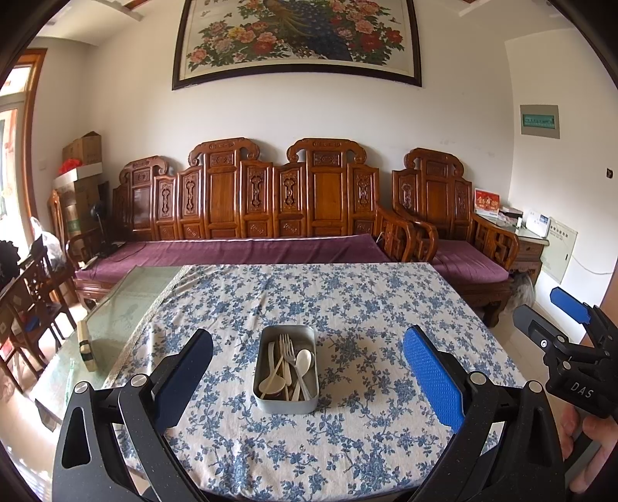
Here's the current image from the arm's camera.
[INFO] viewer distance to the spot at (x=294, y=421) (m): 0.4
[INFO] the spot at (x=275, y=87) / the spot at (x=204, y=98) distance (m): 0.5
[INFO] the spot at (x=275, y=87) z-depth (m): 1.3
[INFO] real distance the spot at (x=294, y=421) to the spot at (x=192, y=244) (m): 1.4
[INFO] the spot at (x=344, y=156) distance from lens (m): 1.4
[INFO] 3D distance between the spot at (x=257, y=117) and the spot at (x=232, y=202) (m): 0.6
